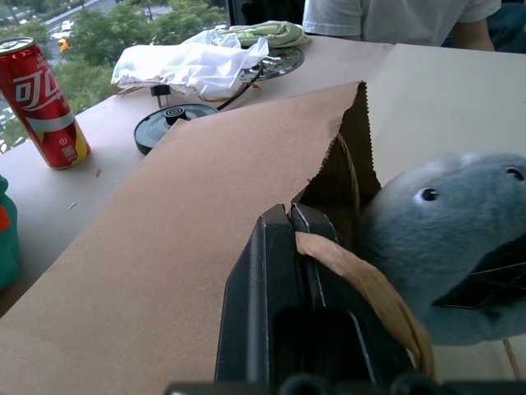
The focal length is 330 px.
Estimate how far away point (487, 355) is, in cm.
19.8
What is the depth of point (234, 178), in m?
0.155
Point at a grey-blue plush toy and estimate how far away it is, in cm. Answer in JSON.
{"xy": [444, 239], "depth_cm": 11.1}
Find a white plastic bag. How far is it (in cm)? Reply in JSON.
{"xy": [192, 61], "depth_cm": 51.0}
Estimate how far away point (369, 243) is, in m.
0.124
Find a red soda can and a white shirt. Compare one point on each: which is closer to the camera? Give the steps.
Red soda can: at (41, 104), depth: about 36.0 cm
White shirt: at (395, 16), depth: about 74.8 cm
Comparison: 36.0 < 74.8
Answer: red soda can
